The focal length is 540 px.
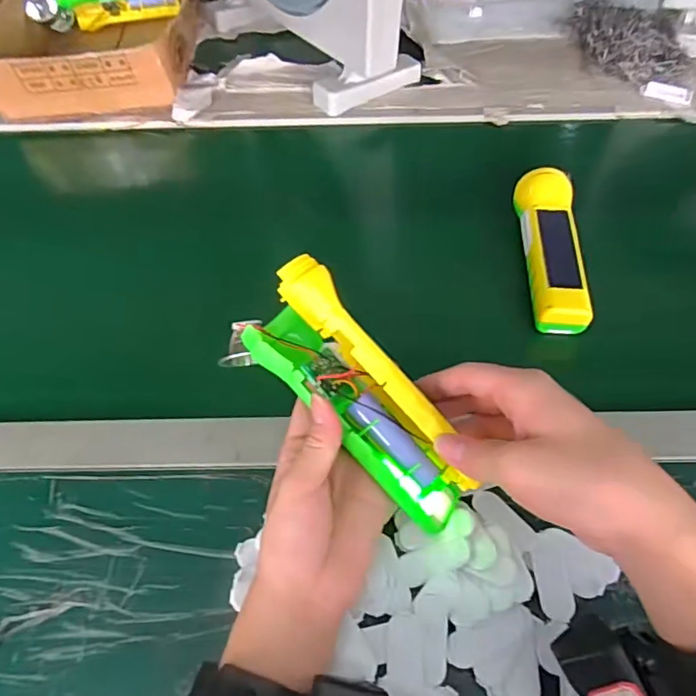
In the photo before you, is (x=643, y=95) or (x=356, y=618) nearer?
(x=356, y=618)

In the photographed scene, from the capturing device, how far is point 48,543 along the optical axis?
0.359 metres

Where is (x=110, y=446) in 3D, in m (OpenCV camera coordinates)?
(-0.176, 0.073, 0.399)

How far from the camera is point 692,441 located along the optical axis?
0.436 metres

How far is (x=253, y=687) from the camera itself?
263 millimetres

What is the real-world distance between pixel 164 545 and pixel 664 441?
407mm

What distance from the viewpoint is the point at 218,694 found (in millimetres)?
269

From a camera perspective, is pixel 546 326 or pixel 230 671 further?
pixel 546 326

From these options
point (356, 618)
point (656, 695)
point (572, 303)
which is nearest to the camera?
point (656, 695)

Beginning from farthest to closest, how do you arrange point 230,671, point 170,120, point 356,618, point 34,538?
point 170,120 → point 34,538 → point 356,618 → point 230,671

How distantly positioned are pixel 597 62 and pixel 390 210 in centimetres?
32.6

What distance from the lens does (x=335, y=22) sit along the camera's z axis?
62.9 cm

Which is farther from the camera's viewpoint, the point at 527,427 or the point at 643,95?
the point at 643,95

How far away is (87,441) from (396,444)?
23.6 cm

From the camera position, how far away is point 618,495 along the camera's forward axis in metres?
0.232

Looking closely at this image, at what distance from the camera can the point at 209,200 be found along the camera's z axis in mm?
955

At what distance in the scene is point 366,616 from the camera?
12.73 inches

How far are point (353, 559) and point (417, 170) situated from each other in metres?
0.561

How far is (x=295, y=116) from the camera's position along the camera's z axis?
0.659m

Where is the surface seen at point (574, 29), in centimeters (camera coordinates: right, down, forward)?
(31.1, -43.8, 74.1)

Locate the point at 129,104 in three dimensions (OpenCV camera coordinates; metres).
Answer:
(-0.265, -0.296, 0.654)

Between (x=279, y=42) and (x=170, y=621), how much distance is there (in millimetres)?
762

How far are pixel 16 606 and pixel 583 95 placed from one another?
0.756 m
